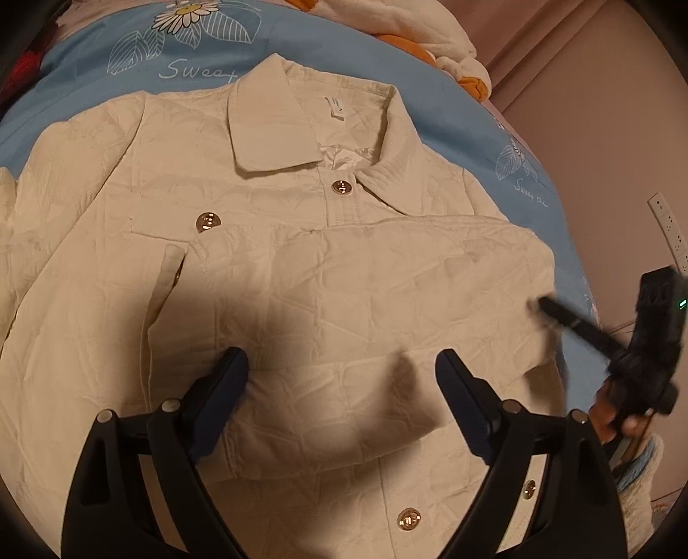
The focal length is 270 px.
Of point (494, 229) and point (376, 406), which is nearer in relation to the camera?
point (376, 406)

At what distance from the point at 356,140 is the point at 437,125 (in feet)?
0.524

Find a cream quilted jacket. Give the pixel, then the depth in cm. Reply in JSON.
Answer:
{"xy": [300, 267], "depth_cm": 13.8}

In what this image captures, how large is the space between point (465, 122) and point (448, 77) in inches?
3.52

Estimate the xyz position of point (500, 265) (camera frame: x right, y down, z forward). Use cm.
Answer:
(14.0, -1.5, 20.9)

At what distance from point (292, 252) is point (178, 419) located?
100mm

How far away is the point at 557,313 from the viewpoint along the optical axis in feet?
0.612

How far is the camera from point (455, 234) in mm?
206

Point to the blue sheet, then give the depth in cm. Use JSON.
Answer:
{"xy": [344, 56], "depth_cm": 20.9}

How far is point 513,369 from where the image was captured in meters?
0.181

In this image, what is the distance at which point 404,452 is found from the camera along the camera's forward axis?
4.72 inches

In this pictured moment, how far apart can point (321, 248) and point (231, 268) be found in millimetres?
52

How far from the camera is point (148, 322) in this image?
9.5 cm

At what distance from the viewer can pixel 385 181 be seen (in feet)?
0.645

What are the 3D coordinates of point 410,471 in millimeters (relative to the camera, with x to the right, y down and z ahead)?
(36, 104, 115)

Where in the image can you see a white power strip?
(671, 227)

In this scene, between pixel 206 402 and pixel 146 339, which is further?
pixel 146 339

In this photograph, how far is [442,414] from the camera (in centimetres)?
13.5

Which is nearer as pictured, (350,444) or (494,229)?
(350,444)

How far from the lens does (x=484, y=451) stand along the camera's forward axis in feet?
0.210
